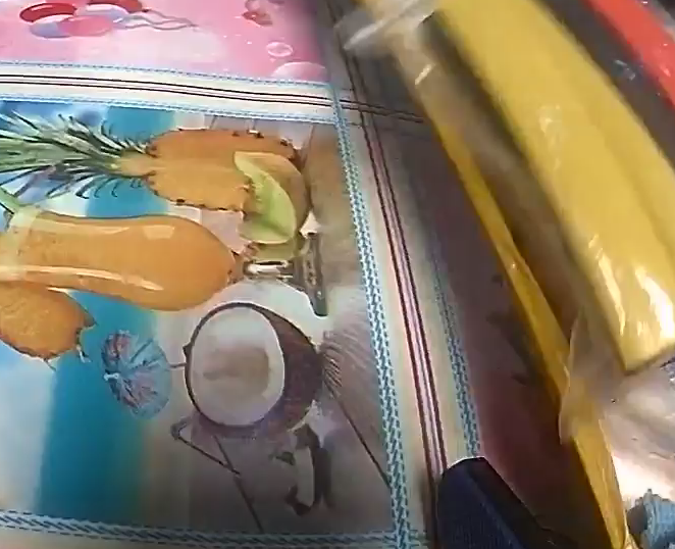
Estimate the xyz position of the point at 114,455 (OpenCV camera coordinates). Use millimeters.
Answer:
(-38, 32, 104)

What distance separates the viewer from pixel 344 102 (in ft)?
0.62

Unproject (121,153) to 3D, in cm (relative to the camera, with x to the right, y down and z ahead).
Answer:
(-5.4, -3.1, 15.3)

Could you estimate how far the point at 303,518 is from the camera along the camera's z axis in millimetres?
106

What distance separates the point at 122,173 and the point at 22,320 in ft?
0.16

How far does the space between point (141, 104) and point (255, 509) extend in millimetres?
116

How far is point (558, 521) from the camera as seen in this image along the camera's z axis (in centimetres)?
11.7

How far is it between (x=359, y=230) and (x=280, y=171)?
2.6 cm

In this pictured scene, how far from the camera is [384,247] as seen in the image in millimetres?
154

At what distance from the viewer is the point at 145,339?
121mm

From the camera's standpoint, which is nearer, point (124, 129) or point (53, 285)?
point (53, 285)

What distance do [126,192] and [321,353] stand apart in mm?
60

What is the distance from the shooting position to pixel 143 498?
10.0 cm

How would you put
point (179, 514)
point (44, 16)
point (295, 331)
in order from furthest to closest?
point (44, 16) → point (295, 331) → point (179, 514)

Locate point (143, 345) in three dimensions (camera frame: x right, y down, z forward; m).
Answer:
(-0.038, 0.014, 0.120)

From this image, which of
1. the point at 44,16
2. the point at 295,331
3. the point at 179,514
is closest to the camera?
the point at 179,514

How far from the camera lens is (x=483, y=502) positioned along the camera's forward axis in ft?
0.32

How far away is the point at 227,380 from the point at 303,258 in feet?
0.12

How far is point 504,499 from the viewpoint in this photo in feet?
0.33

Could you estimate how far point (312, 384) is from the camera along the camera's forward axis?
12.4 centimetres

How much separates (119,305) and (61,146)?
5.4cm

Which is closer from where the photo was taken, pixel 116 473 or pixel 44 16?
pixel 116 473
